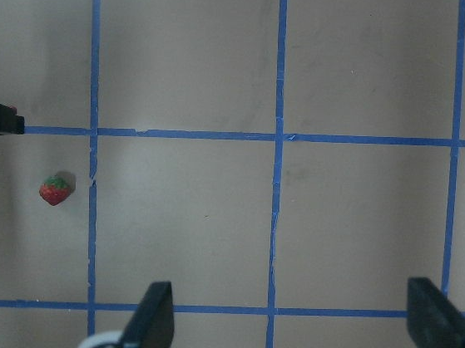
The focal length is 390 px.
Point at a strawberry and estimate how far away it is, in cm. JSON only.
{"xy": [54, 190], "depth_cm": 48.0}
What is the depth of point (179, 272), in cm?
51.9
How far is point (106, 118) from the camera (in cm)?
50.5
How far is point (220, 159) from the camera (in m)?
0.511
